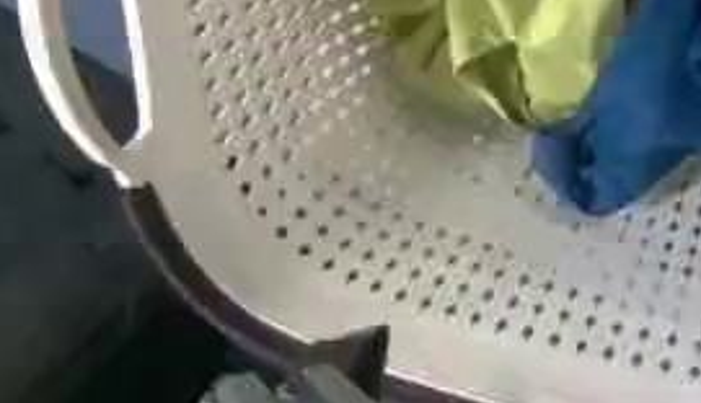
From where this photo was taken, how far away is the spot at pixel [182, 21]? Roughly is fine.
35 cm
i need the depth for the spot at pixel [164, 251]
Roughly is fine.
36 cm
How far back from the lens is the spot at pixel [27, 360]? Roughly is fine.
48 cm
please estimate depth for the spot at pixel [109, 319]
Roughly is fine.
51 cm
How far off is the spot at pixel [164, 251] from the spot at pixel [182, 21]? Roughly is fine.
9 cm
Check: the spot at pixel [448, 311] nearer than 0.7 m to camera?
yes
